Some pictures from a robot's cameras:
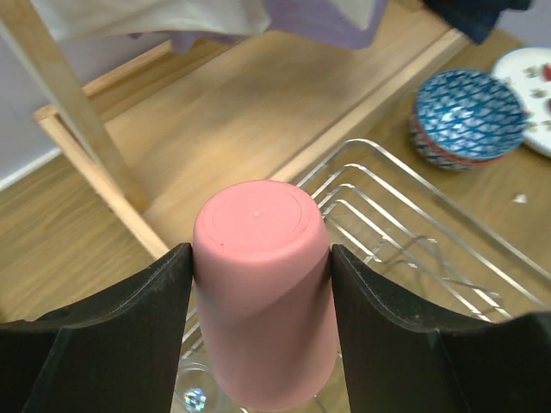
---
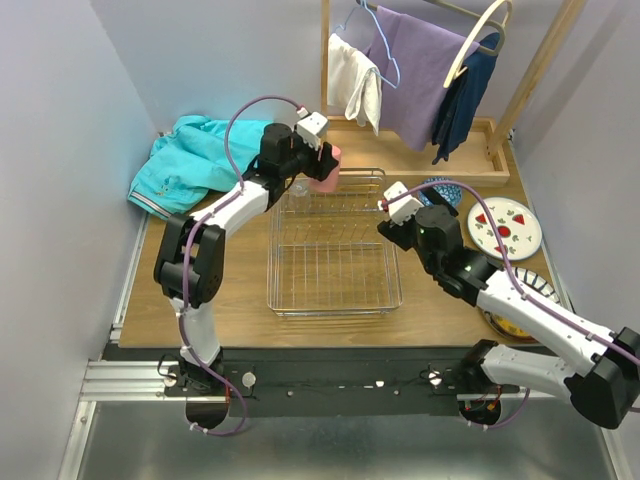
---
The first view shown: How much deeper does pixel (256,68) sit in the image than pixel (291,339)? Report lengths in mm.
313

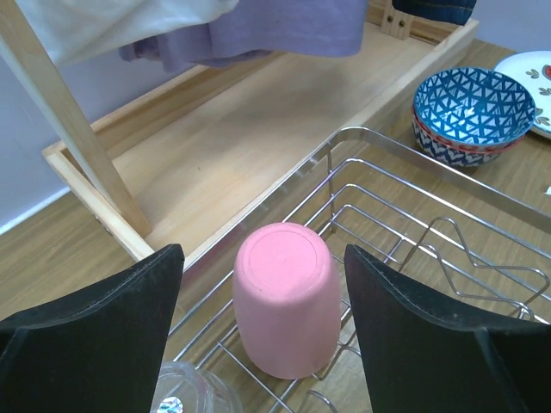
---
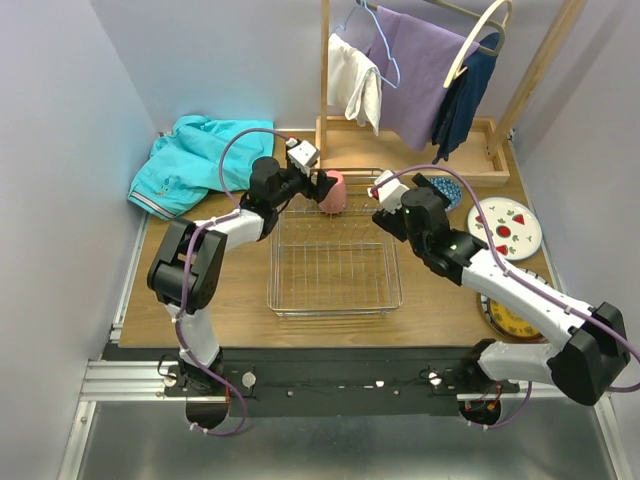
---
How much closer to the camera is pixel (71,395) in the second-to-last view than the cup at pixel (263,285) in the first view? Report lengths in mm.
58

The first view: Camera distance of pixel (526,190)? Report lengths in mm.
416

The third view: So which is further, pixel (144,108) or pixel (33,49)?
pixel (144,108)

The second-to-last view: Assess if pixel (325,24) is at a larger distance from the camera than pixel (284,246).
Yes.

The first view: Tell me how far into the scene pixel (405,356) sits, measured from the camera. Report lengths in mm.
65

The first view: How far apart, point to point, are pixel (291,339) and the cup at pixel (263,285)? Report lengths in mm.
33

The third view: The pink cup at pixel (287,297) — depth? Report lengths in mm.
172

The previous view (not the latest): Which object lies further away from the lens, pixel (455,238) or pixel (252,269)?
pixel (455,238)

